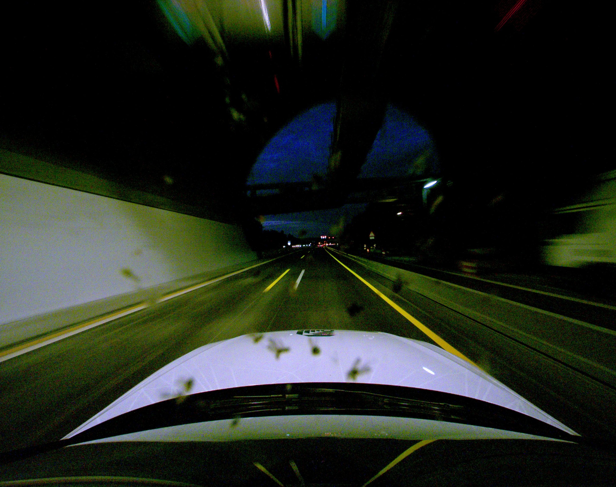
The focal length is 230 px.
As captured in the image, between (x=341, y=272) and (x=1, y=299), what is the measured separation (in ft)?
35.4

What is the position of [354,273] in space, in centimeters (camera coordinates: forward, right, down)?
(1143, 212, 154)

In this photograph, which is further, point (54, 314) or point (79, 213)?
point (79, 213)

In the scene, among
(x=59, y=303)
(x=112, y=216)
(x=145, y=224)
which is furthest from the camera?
(x=145, y=224)

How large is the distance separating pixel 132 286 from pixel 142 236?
187 cm

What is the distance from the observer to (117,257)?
24.3 ft

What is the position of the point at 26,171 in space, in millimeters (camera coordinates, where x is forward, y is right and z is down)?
(4901, -6076, -1479)

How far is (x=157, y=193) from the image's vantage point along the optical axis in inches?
345

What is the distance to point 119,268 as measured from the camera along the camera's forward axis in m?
7.50

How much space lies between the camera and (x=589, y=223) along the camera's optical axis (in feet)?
19.4

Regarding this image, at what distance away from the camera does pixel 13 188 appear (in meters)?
4.80

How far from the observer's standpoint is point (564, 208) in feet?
21.3

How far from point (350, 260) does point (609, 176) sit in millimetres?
15808

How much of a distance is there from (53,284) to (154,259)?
3.58 metres

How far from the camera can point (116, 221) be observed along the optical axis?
24.2 ft

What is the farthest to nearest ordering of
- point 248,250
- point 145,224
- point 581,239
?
point 248,250 → point 145,224 → point 581,239

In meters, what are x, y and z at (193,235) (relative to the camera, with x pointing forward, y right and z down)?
(12.10, -6.22, -0.36)

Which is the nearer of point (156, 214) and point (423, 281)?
point (423, 281)

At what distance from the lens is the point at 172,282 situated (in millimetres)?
9395

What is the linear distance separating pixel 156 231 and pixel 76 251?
3.19 metres

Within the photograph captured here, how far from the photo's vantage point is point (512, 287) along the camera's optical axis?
723cm

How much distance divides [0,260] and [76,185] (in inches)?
87.5

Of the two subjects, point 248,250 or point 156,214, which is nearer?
point 156,214
